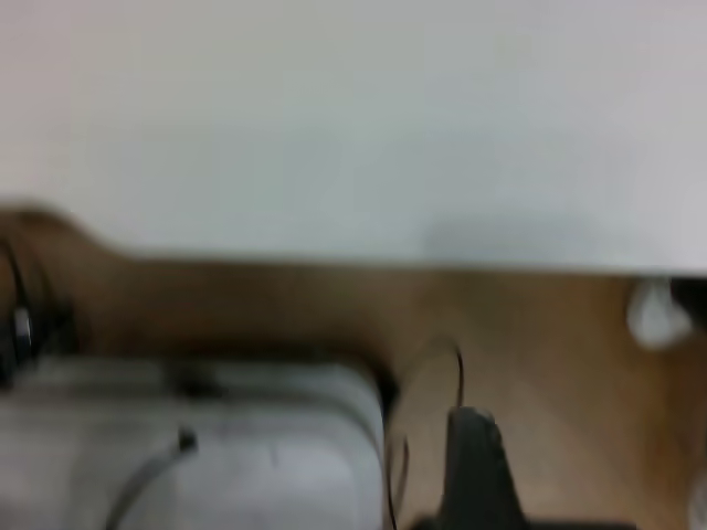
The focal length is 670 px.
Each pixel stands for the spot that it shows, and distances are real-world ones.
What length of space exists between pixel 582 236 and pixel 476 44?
0.405 feet

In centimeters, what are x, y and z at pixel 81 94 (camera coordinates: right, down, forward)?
(-15.3, -10.1, 38.8)

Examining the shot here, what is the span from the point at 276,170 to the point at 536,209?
15.0cm

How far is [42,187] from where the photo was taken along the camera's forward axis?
39.6cm

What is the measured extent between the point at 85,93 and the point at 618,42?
11.77 inches

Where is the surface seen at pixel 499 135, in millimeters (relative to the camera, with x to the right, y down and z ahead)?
(86, -77, 380)

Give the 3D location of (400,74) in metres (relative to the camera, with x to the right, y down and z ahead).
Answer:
(0.029, -0.110, 0.378)

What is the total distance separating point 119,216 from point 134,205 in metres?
0.01

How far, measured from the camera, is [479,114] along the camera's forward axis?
37.9cm

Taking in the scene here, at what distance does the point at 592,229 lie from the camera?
38.4 cm

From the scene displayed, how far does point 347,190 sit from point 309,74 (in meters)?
0.07

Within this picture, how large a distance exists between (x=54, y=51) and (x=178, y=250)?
0.431 ft

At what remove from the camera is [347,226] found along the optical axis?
15.38 inches

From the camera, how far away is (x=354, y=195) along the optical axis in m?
0.39

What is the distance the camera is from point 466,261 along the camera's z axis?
39.1 centimetres

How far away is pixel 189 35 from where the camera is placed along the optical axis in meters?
0.38

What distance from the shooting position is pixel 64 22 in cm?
38.2

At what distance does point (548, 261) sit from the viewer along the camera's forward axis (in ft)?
1.27
